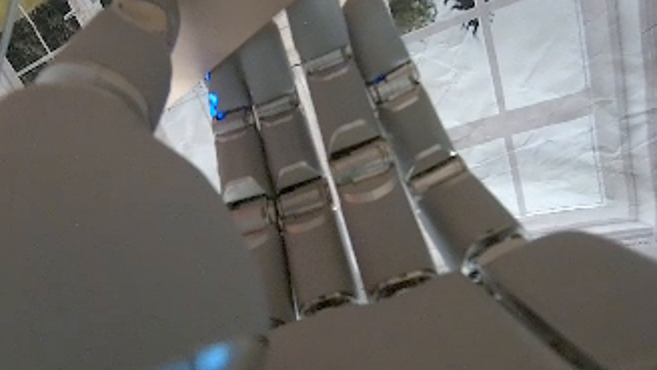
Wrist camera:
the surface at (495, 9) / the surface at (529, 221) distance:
25.5 centimetres.
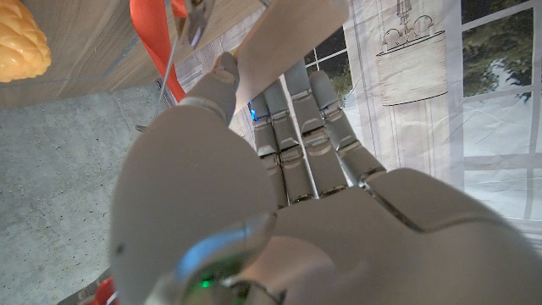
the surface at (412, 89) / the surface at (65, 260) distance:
113.7 centimetres.
